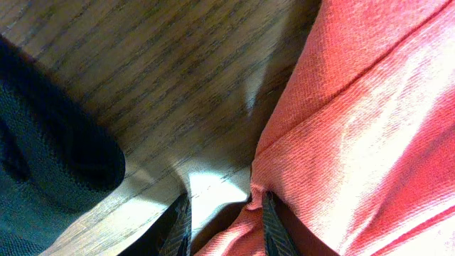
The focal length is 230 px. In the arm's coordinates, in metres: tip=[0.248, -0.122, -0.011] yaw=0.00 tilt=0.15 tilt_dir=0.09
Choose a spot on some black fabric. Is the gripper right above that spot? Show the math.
Black fabric: pixel (62, 160)
Where the gripper would land: (223, 205)
Gap right in the image ≈ -0.046 m
Gap up in the image ≈ 0.037 m
Image right, in the arm's axes = (cos(yaw), sin(yaw)) = (cos(0.00), sin(0.00)) = (1.000, 0.000)
Image up, in the arm's axes = (-sin(yaw), cos(yaw)) = (0.000, 1.000)
Move = gap right × image right + gap up × image up = -0.046 × (1.000, 0.000) + 0.037 × (0.000, 1.000) = (-0.046, 0.037) m
Target = tip + move = (0.248, -0.122) + (-0.046, 0.037) = (0.202, -0.085) m
Length of the move = √((-0.046)² + 0.037²) = 0.059 m
Lined up (within 0.02 m)? 0.059 ≥ 0.02, so no
